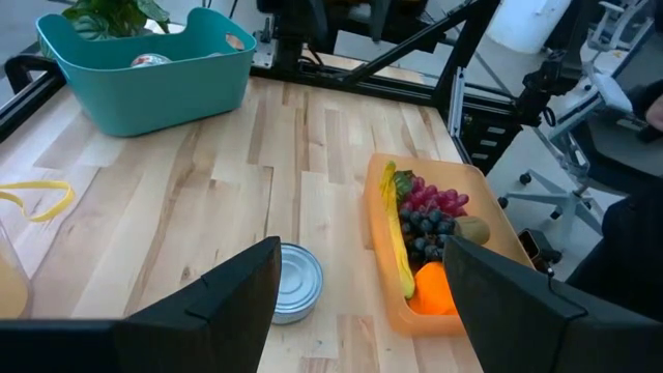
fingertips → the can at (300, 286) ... 268 millimetres
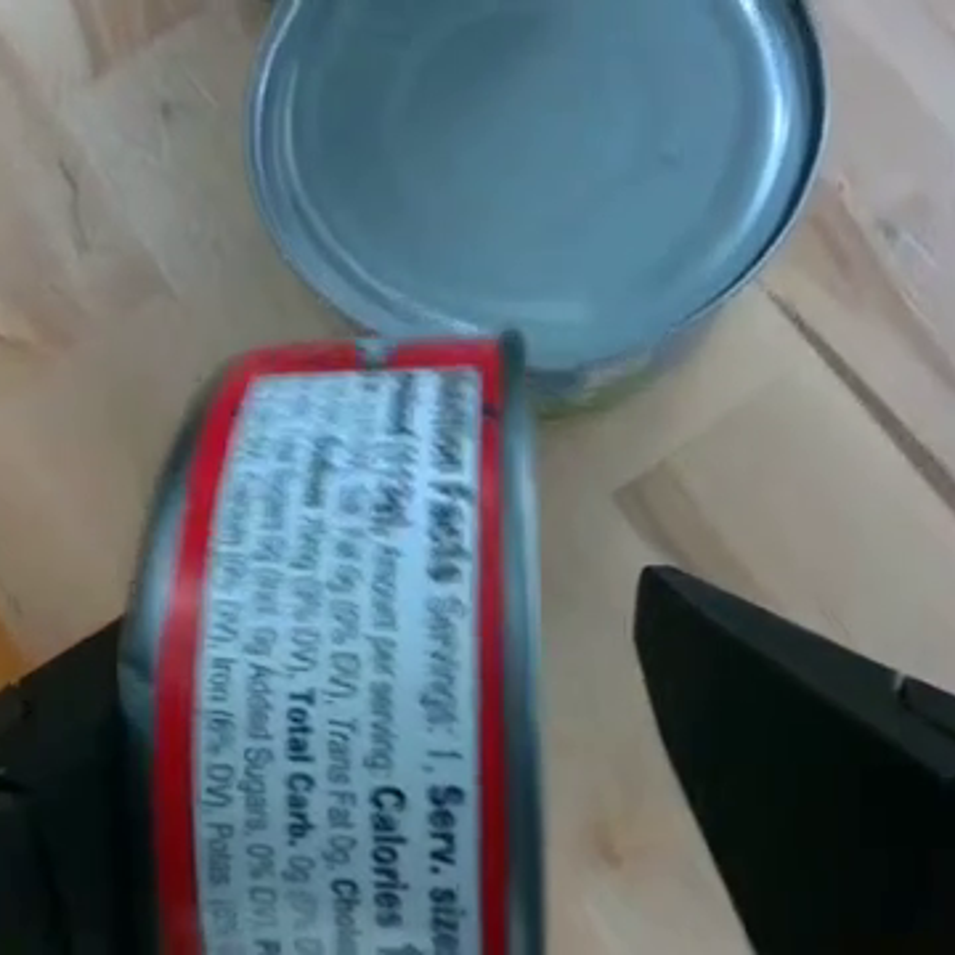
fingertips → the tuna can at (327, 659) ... 43 millimetres
